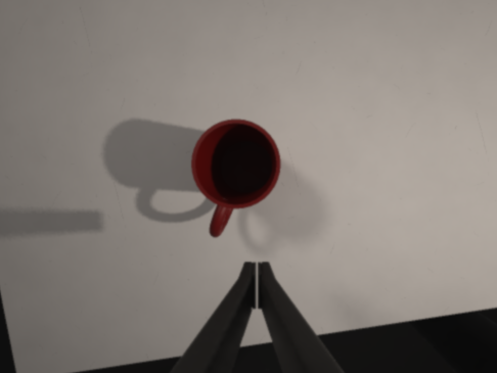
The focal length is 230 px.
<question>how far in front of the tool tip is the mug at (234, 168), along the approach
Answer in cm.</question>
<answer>14.1 centimeters</answer>
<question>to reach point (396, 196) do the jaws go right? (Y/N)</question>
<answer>Y</answer>
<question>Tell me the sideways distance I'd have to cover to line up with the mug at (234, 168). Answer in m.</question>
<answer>left 0.025 meters</answer>
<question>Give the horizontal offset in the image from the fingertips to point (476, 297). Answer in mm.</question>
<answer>right 247 millimeters</answer>
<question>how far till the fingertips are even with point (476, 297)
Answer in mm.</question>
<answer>132 millimeters</answer>
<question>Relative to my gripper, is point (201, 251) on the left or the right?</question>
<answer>left</answer>
